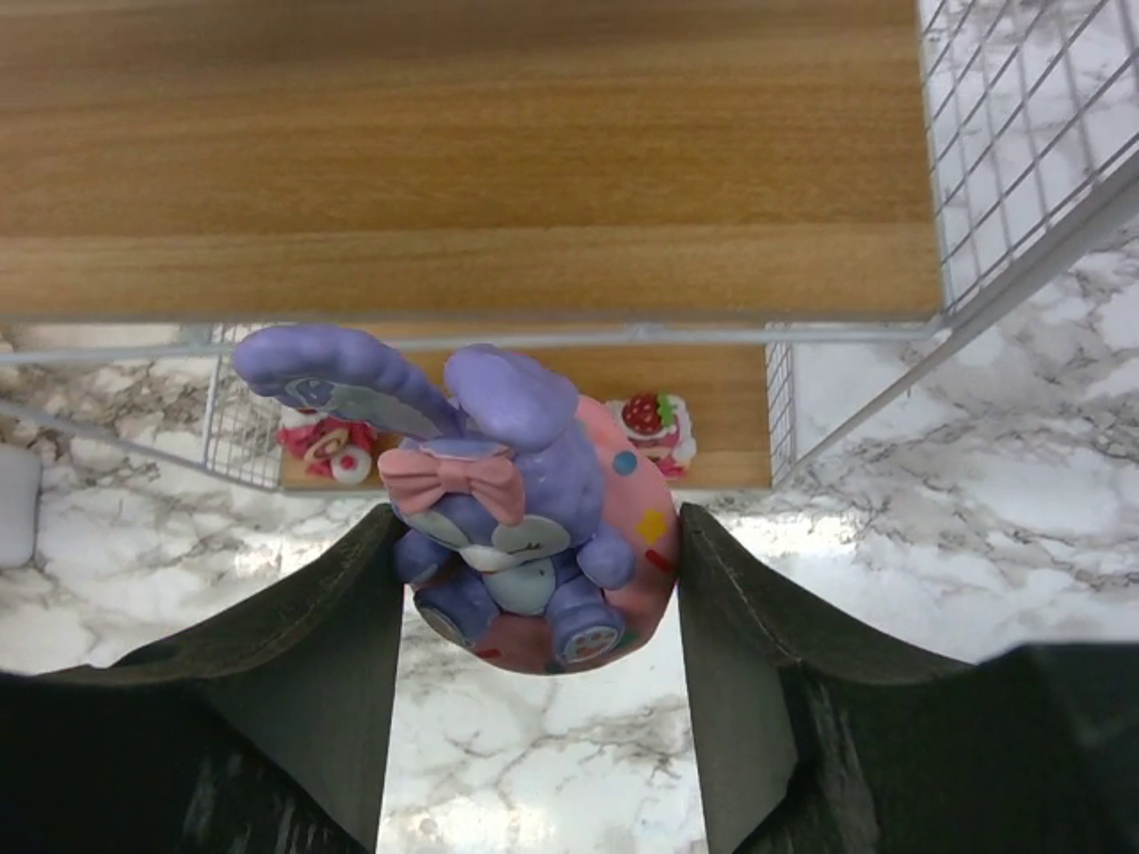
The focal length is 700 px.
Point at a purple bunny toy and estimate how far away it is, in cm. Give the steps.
Position in the image: (492, 479)
Edge pixels: (399, 517), (571, 386)
Apparent size = √((571 − 399)² + (517 − 386)²) = 216 px
Real size ≈ 3.6 cm
Distance from the camera = focal length × real size ÷ apparent size = 700 × 3.6 ÷ 216 = 11.7 cm
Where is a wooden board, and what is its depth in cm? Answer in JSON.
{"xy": [216, 159], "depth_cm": 19.1}
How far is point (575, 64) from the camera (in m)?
0.184
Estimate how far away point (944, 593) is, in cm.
38.2
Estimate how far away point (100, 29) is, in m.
0.207
